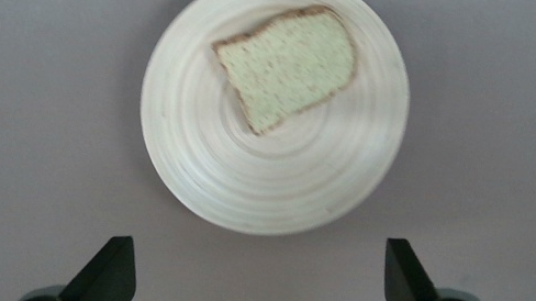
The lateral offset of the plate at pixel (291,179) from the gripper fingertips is 1.5 centimeters to the right.
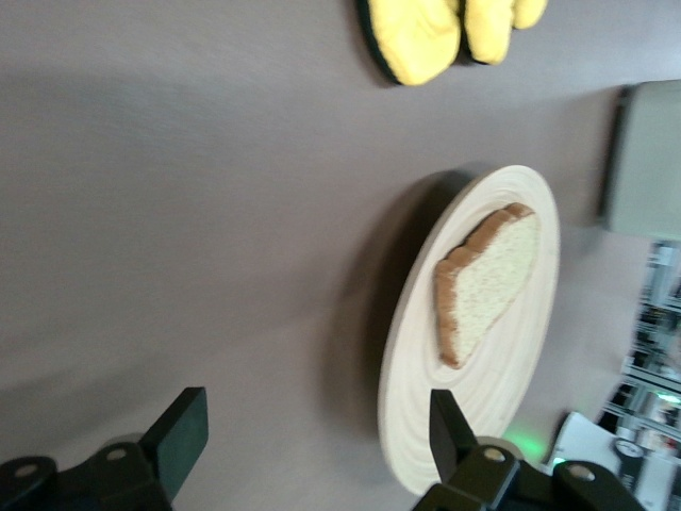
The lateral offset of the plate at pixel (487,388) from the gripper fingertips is 16.9 centimeters to the right.
